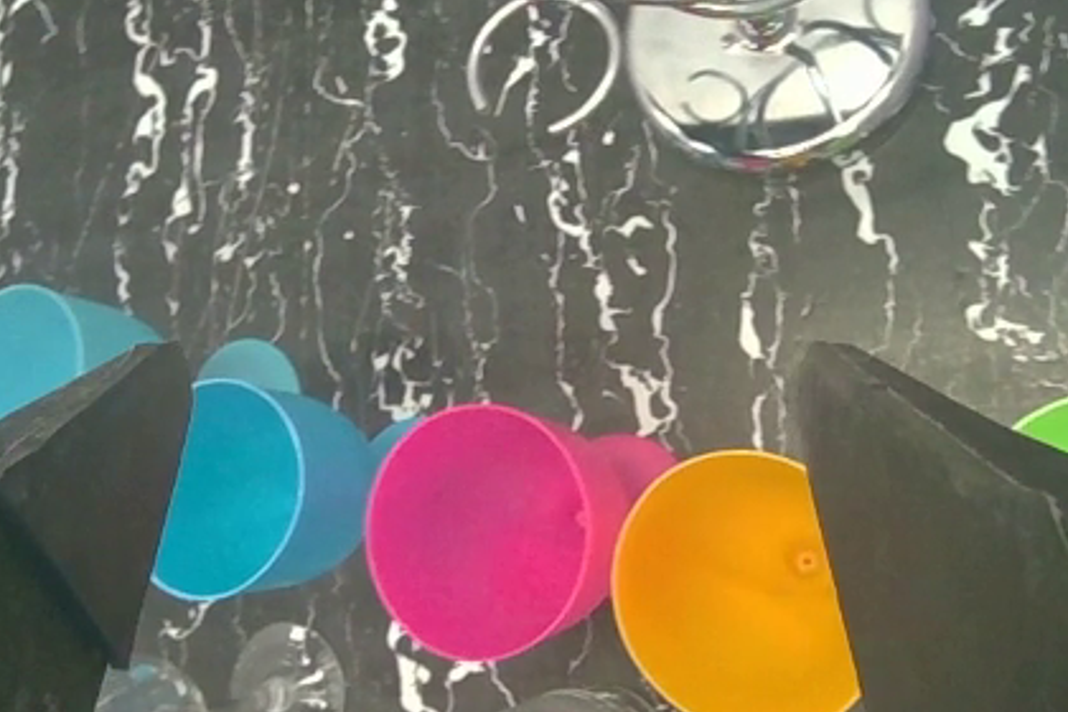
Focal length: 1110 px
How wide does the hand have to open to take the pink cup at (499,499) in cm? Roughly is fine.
9cm.
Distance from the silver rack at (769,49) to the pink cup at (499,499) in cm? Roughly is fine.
25cm.
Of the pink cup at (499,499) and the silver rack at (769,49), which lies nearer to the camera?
The pink cup.
